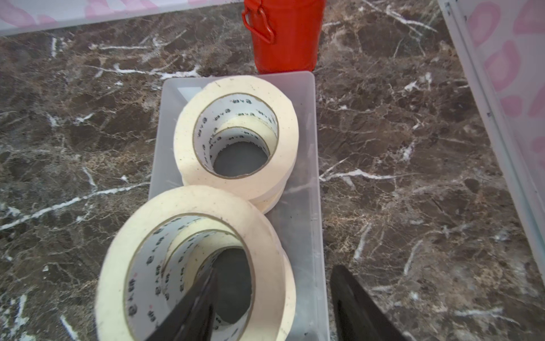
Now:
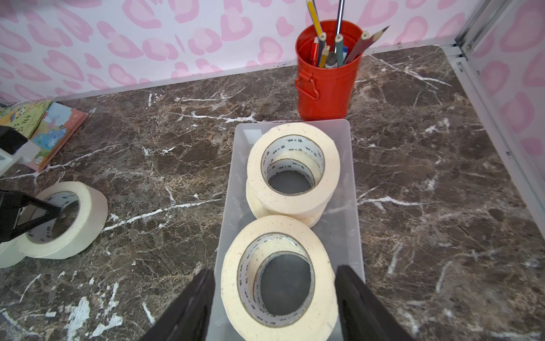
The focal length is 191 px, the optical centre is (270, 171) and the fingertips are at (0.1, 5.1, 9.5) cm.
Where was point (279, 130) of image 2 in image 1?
[218, 86]
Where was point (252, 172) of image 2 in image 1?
[181, 147]
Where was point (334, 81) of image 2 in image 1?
[293, 13]
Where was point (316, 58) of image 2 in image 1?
out of view
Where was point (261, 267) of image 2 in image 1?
[203, 262]
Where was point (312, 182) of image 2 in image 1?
[268, 155]
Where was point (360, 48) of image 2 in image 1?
out of view
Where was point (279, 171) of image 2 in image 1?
[230, 143]
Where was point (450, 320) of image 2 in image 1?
[415, 303]
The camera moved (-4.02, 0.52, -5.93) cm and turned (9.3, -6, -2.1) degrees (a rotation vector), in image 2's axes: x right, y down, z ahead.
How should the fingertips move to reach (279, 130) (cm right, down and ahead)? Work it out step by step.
Match in image 1: (218, 86)
Lens distortion: small
Without the rotation = (218, 86) rotated by (-9.3, 6, 2.1) degrees = (244, 121)
Disparity in x = 244 - 279 = -35 px
Pixels from centre = 244 - 270 = -26 px
Depth = (focal length × move right - pixels from centre × move ahead) / disparity = (191 × (-4.02) - (-26) × (-5.93)) / (-35) = (-767.82 - 154.18) / (-35) = -922 / (-35) = 26.3 cm
Right of the camera ≈ 1.2 cm
Down from the camera ≈ -5.2 cm
From the fingertips = (right, down, depth) - fingertips = (1.2, -5.2, 26.3) - (0.1, 5.1, 9.5) = (1.1, -10.3, 16.8) cm
Would closing now pinch that exact spot? no
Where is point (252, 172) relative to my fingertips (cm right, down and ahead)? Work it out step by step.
Match in image 1: (181, 147)
Lens distortion: small
Without the rotation = (181, 147) rotated by (-9.3, 6, 2.1) degrees = (205, 176)
Disparity in x = 205 - 252 = -47 px
Pixels from centre = 205 - 270 = -65 px
Depth = (focal length × move right - pixels from centre × move ahead) / disparity = (191 × (-4.02) - (-65) × (-5.93)) / (-47) = (-767.82 - 385.45) / (-47) = -1153.27 / (-47) = 24.5 cm
Right of the camera = (x - centre x) × depth / focal length = (252 - 270) × 24.5 / 191 = -2.3 cm
Down from the camera = (y - centre y) × depth / focal length = (172 - 171) × 24.5 / 191 = 0.1 cm
From the fingertips = (right, down, depth) - fingertips = (-2.3, 0.1, 24.5) - (0.1, 5.1, 9.5) = (-2.4, -5.0, 15.0) cm
Would closing now pinch that exact spot? no
